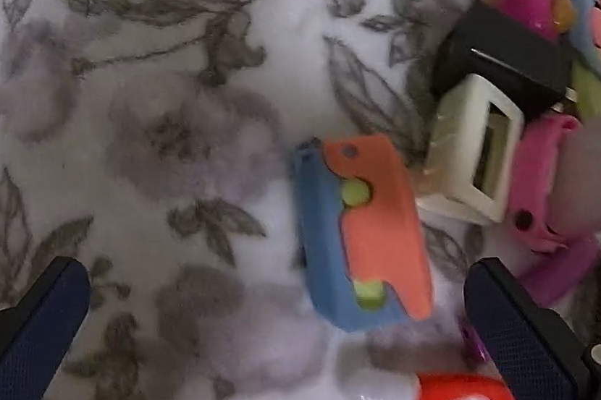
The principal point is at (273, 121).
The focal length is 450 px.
**Question:** With axes x right, y down, z forward, give the vector in cm that goes from the camera to the orange-and-blue toy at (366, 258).
**Answer:** (3.2, 4.2, 14.6)

